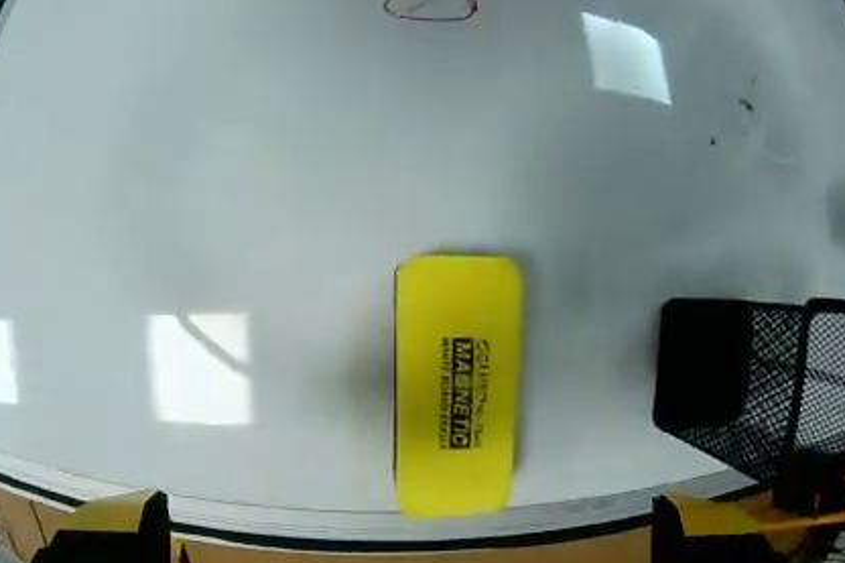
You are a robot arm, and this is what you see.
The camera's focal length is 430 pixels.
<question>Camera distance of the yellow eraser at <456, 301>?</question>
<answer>16.4 centimeters</answer>
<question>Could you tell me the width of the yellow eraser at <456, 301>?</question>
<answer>4.8 centimeters</answer>
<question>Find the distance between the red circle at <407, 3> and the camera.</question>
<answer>17.9 centimeters</answer>
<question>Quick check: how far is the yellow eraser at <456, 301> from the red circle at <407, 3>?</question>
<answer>15.8 centimeters</answer>
